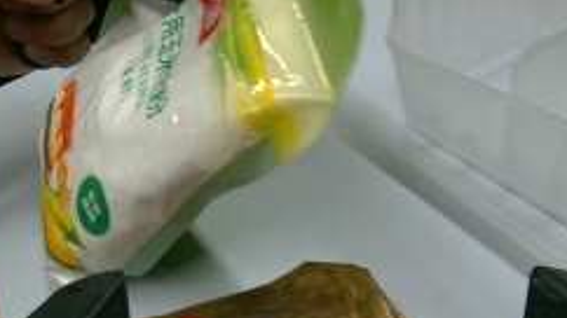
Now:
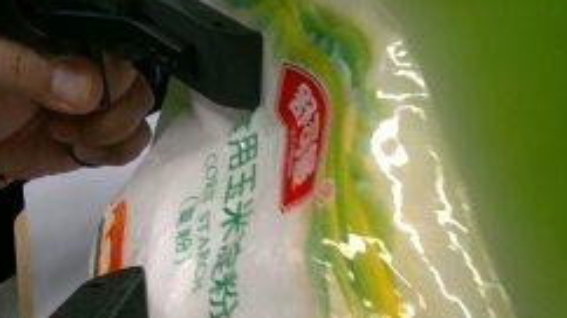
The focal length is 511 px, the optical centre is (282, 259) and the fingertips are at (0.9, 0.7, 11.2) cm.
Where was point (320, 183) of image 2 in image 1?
[223, 17]
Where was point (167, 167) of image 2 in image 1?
[112, 48]
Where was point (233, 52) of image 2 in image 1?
out of view
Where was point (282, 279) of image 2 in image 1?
[197, 77]
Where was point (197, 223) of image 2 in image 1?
[138, 73]
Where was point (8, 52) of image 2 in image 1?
out of view
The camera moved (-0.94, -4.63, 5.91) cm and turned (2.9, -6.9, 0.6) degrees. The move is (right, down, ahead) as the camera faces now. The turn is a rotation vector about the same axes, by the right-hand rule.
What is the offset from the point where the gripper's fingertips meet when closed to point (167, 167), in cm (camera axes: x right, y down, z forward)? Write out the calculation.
In image 1: (112, 48)
Lens distortion: small
Without the rotation = (112, 48) rotated by (-2.9, 6.9, -0.6) degrees = (179, 85)
Parallax in y = 85 - 167 = -82 px
Pixels from centre = 85 - 259 = -174 px
Depth = (focal length × move down - pixels from centre × move ahead) / parallax = (511 × (-4.63) - (-174) × 5.91) / (-82) = (-2365.93 - (-1028.34)) / (-82) = -1337.59 / (-82) = 16.3 cm
Right of the camera = (x - centre x) × depth / focal length = (167 - 282) × 16.3 / 511 = -3.7 cm
Down from the camera = (y - centre y) × depth / focal length = (167 - 259) × 16.3 / 511 = -2.9 cm
Offset = (right, down, depth) - fingertips = (-3.7, -2.9, 16.3) - (0.9, 0.7, 11.2) = (-4.6, -3.6, 5.1) cm
Between the fingers? no
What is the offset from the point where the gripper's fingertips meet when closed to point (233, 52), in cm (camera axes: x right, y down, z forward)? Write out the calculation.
In image 1: out of view, so can't triangulate
Depth by eye ≈ 13.5 cm
Right of the camera = (x - centre x) × depth / focal length = (233 - 282) × 13.5 / 511 = -1.3 cm
Down from the camera = (y - centre y) × depth / focal length = (52 - 259) × 13.5 / 511 = -5.5 cm
Offset = (right, down, depth) - fingertips = (-1.3, -5.5, 13.5) - (0.9, 0.7, 11.2) = (-2.2, -6.2, 2.3) cm
Between the fingers? no
